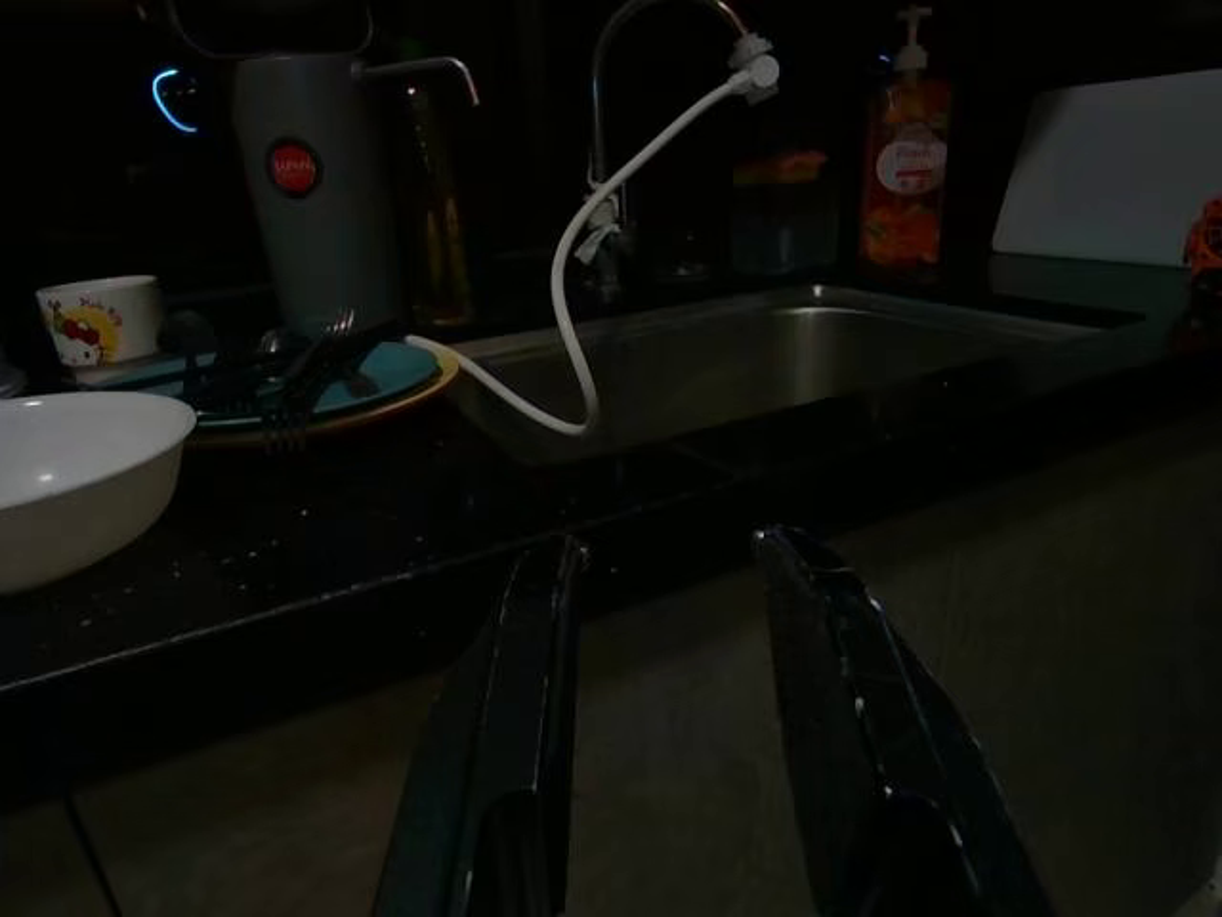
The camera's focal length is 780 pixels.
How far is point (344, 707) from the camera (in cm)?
33.2
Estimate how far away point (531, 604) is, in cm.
9.0
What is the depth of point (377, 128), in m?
0.662
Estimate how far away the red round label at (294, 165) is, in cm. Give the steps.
True size ≈ 4.1 cm
Endpoints: (294, 142), (294, 195)
Size in pixels = 195 − 142 = 53 px
Distance = focal length × true size ÷ size in pixels = 780 × 4.1 ÷ 53 = 60.3 cm
